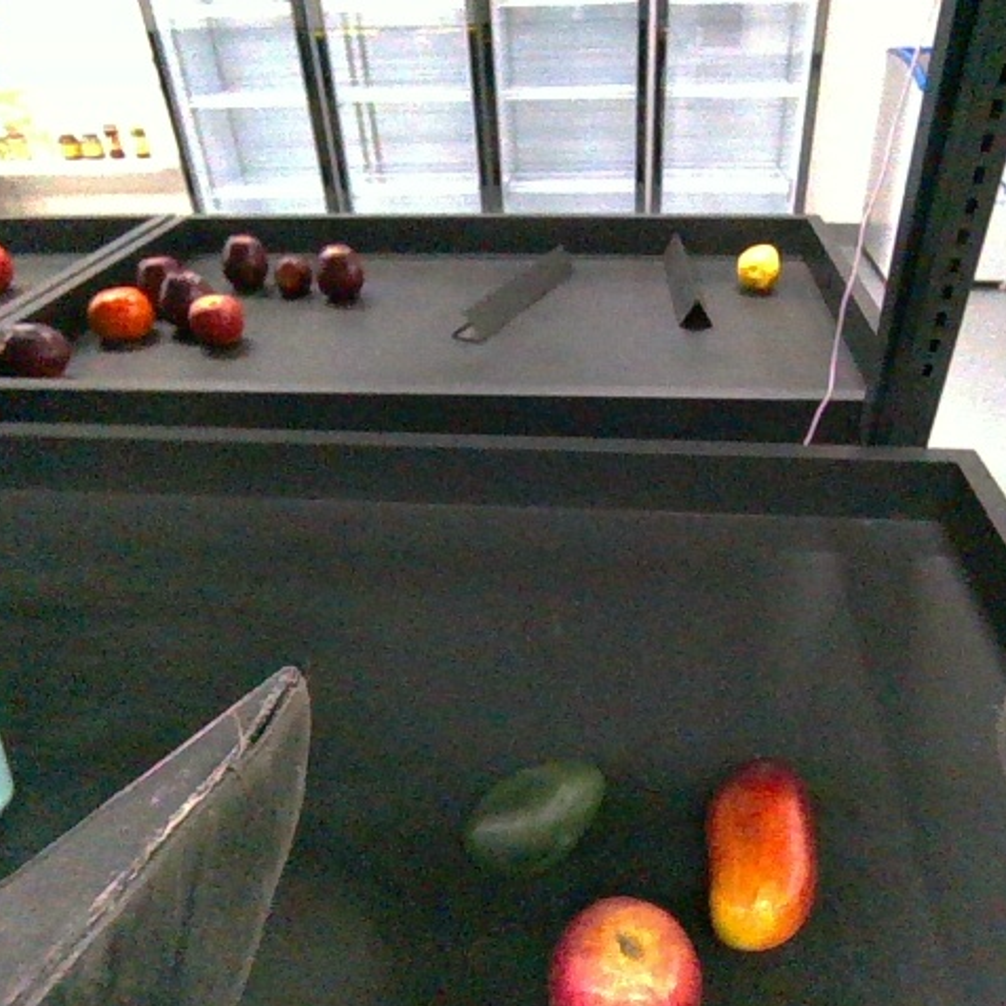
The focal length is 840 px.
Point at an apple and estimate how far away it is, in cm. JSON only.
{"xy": [627, 960], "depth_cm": 41.3}
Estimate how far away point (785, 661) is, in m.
0.67
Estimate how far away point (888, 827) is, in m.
0.53
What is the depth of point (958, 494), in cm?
79.2
